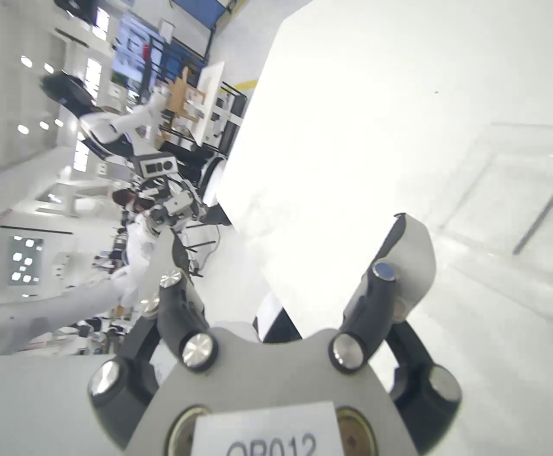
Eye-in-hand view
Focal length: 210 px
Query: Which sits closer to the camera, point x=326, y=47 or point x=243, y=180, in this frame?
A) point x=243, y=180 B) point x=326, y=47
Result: B)
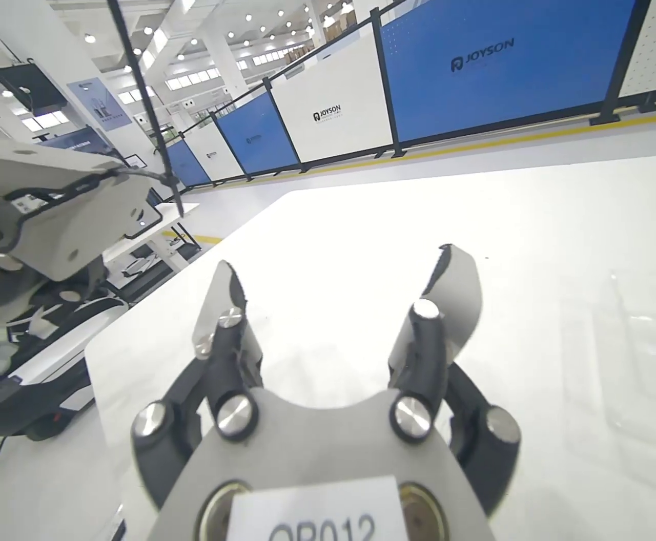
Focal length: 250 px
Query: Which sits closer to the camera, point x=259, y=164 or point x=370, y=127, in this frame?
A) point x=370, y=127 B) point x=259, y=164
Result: A)
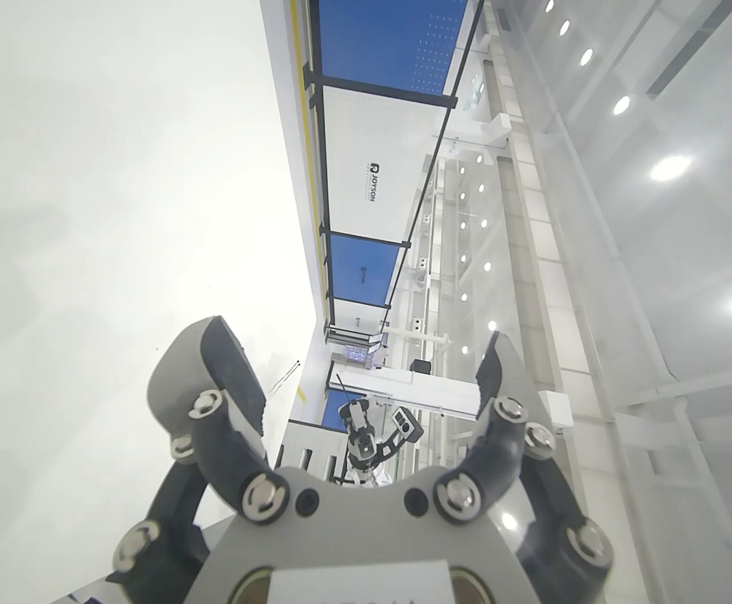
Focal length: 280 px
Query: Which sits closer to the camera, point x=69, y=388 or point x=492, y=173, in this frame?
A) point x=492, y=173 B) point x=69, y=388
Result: B)
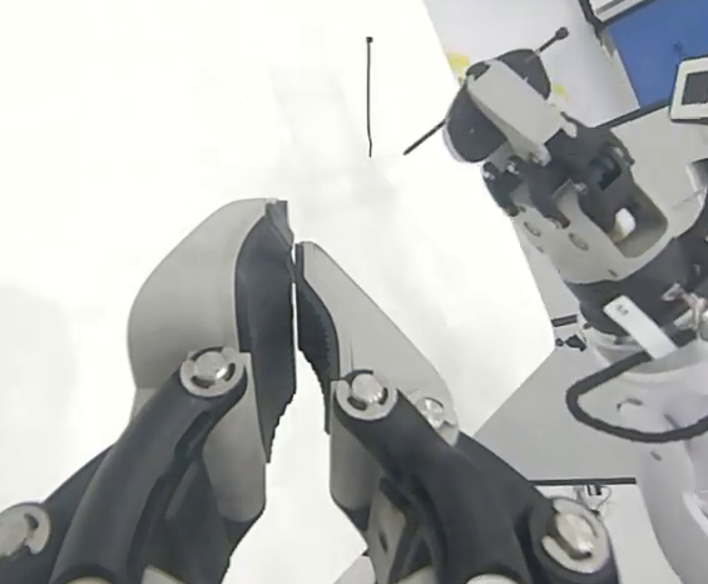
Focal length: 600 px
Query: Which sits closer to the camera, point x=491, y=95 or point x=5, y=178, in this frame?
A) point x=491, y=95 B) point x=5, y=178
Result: B)
